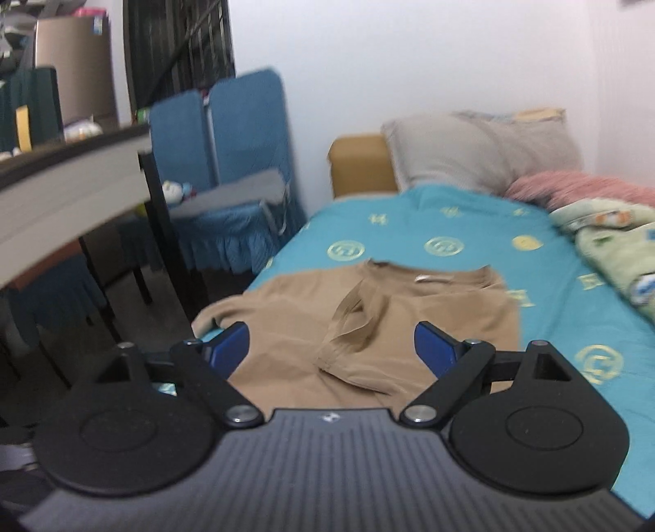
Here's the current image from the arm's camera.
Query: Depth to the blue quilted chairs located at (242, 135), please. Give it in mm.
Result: Approximately 1170 millimeters.
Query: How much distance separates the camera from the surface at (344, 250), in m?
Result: Looks like 0.61 meters.
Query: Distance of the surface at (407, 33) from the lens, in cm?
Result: Looks like 86 centimeters.
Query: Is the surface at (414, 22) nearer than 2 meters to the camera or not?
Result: Yes.
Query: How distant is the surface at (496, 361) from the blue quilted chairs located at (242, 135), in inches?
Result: That's roughly 51 inches.
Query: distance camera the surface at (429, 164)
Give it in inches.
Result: 33 inches from the camera.
